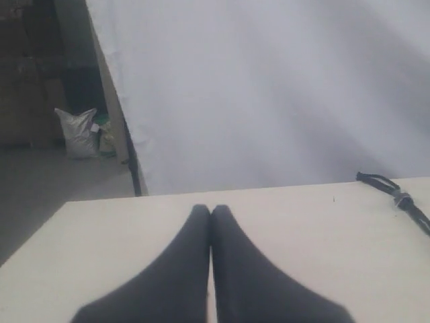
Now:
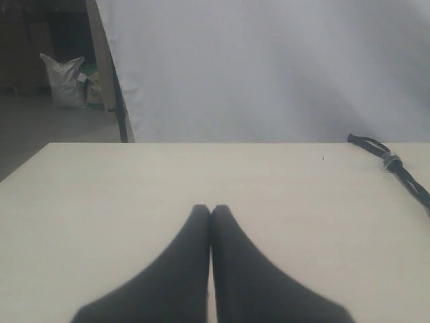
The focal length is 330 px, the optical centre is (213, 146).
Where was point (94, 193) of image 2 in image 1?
[110, 250]
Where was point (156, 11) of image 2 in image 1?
[163, 69]
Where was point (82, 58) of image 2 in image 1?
[94, 110]
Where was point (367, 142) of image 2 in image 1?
[376, 179]
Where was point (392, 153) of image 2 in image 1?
[402, 191]
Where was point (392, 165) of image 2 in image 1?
[403, 203]
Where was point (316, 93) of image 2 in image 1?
[321, 134]
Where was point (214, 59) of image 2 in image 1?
[219, 109]
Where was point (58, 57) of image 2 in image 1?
[72, 110]
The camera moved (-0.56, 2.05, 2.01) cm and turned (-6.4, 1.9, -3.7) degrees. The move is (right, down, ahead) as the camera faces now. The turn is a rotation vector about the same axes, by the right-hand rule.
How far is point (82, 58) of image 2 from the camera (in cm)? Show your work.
Match in image 1: (94, 110)
Lens distortion: small
Corrected for the turn = (94, 110) rotated by (6.4, -1.9, 3.7) degrees = (83, 63)
Disparity in y = 63 - 58 = 5 px, too small to triangulate
Depth ≈ 206.5 cm
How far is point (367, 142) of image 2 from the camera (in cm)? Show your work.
Match in image 1: (376, 179)
Lens distortion: small
Corrected for the turn = (376, 179) rotated by (6.4, -1.9, 3.7) degrees = (360, 152)
Disparity in y = 152 - 142 = 10 px
Pixels from centre = 152 - 146 = 6 px
Depth = (focal length · move down - pixels from centre · move ahead) / disparity = (330 · 2.05 - 6 · 2.01) / 10 = (676.5 - 12.06) / 10 = 664.44 / 10 = 66.4 cm
